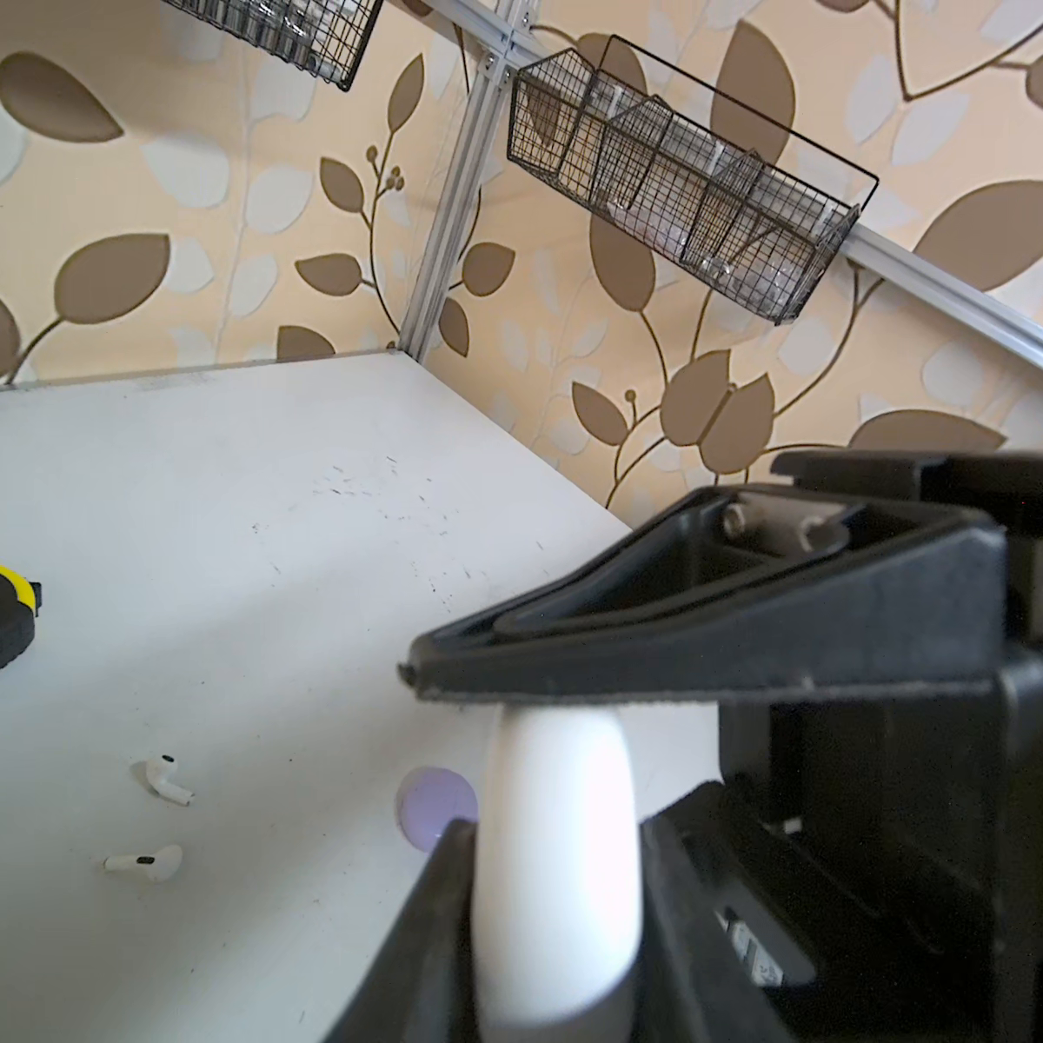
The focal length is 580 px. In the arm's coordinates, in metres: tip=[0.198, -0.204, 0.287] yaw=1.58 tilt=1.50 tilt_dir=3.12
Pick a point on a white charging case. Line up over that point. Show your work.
White charging case: at (555, 785)
Where the gripper would land: (557, 858)
Error right in the picture ~ -0.010 m
Error up in the picture ~ -0.007 m (measured parallel to the ground, though from here the point appears above the landing spot)
Picture right, in the arm's axes = (cos(yaw), sin(yaw)) = (cos(1.58), sin(1.58)) = (-0.009, 1.000)
Picture up, in the arm's axes = (-sin(yaw), cos(yaw)) = (-1.000, -0.009)
Move = error right * picture right + error up * picture up = -0.010 * (-0.009, 1.000) + (-0.007) * (-1.000, -0.009) = (0.007, -0.010) m
New position = tip + move = (0.198, -0.204) + (0.007, -0.010) = (0.205, -0.214) m
Length of the move = sqrt(0.007**2 + (-0.010)**2) = 0.012 m
Lined up to begin with (within 0.02 m)? 0.012 < 0.02, so yes
